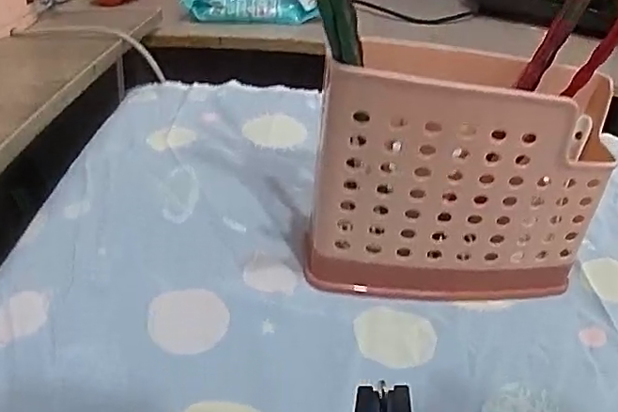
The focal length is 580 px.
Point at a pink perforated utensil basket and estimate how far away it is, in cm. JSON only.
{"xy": [453, 182], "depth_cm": 32.4}
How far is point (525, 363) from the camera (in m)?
0.34
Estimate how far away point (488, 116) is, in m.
0.30
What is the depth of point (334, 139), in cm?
30.7
